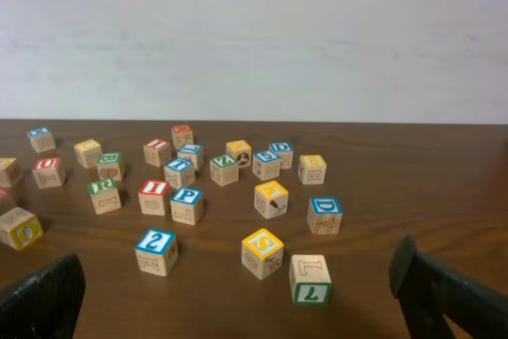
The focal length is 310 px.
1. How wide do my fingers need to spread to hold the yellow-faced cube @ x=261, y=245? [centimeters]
4.0
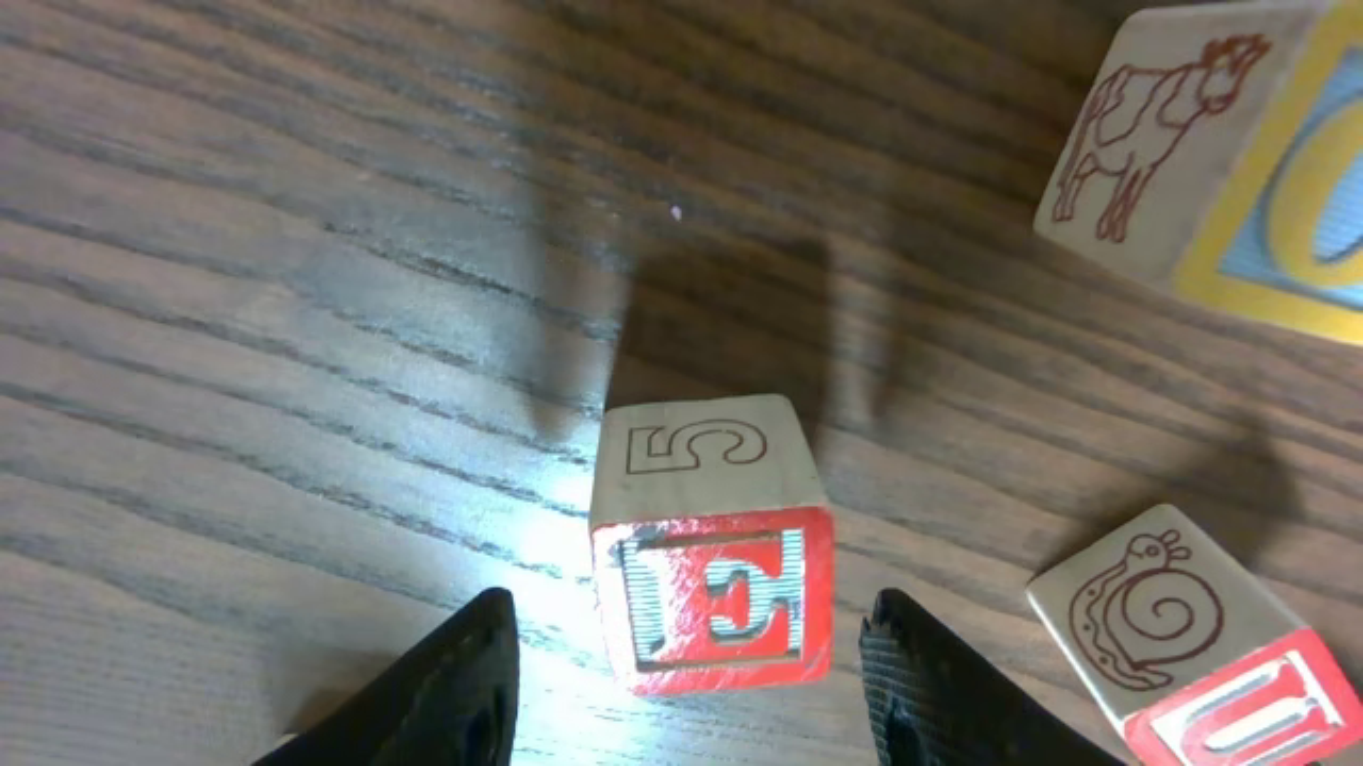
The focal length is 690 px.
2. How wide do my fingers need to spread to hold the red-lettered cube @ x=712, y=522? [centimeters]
2.9
